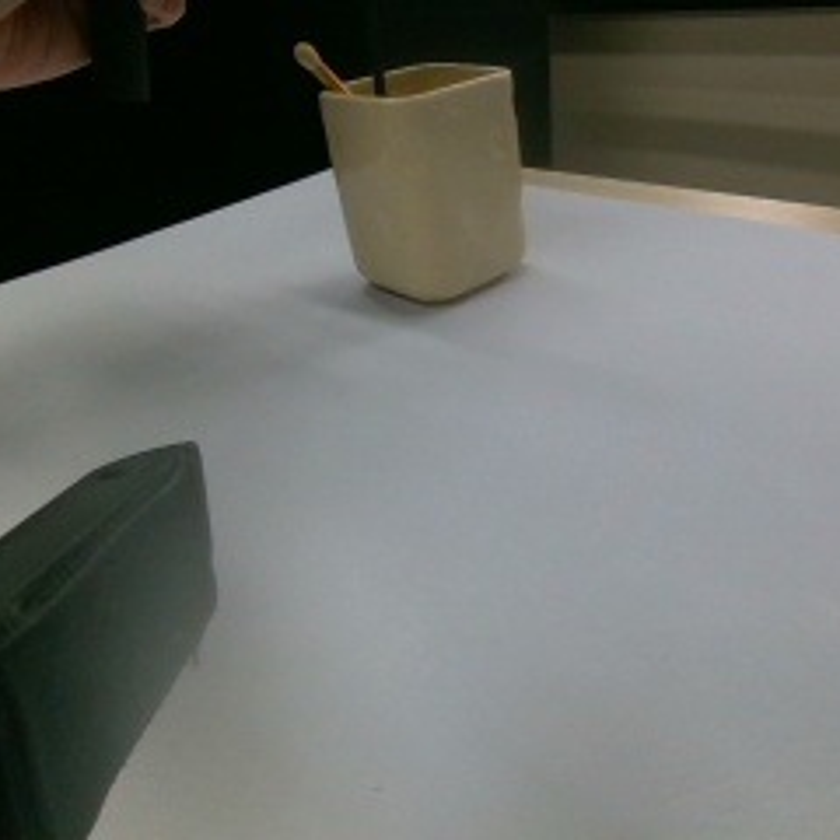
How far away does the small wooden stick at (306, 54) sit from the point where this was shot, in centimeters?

39.2cm.

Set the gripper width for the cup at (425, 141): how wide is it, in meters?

0.098m.

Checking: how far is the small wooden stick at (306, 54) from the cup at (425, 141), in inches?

3.5in.

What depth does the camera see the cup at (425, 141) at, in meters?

0.368m.

